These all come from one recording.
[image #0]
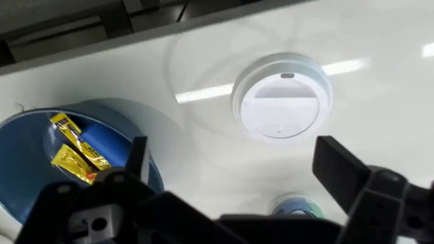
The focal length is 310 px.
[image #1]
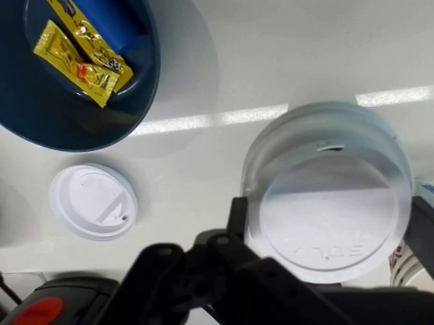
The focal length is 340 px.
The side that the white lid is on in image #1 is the left.
